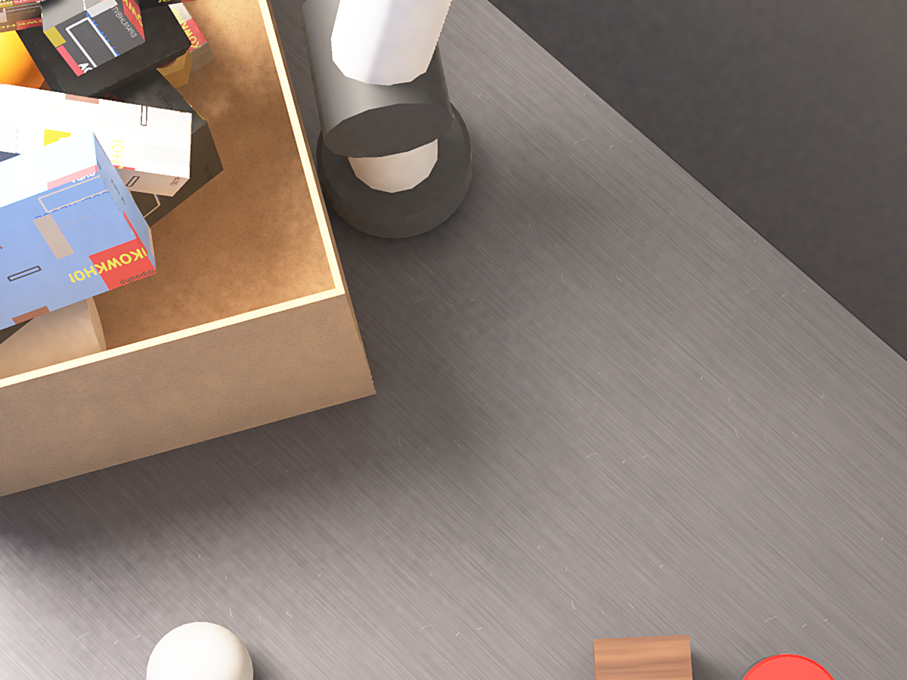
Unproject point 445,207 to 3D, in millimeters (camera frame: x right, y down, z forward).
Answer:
(-5, -89, 1480)

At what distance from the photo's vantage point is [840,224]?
2.172 meters

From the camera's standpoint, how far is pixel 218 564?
56.94 inches

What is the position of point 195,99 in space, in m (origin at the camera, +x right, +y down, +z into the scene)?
(-0.179, -0.167, 1.537)

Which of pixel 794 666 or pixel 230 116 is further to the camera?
pixel 230 116

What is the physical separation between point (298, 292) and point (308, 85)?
0.497 ft

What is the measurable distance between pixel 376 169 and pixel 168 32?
0.524ft

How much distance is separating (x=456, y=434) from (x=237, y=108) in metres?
0.279

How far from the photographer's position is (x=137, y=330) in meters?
1.491

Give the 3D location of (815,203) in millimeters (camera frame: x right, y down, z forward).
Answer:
(357, -134, 2180)

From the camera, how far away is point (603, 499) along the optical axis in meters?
1.446

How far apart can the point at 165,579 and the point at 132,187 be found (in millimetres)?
261

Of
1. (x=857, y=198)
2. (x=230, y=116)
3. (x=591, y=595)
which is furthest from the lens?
(x=857, y=198)

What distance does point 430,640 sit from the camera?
1.425 meters

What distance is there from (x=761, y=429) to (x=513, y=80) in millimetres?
298

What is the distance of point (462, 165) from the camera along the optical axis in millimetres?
1480

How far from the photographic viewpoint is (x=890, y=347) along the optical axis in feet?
4.809

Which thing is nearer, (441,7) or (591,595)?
(441,7)

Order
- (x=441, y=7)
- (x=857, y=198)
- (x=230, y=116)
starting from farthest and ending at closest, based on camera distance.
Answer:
1. (x=857, y=198)
2. (x=230, y=116)
3. (x=441, y=7)

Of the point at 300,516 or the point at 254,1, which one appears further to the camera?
the point at 254,1

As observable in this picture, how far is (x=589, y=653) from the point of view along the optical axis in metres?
1.418

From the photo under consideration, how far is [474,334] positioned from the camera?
148.2 centimetres

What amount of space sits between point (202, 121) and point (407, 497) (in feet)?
0.915
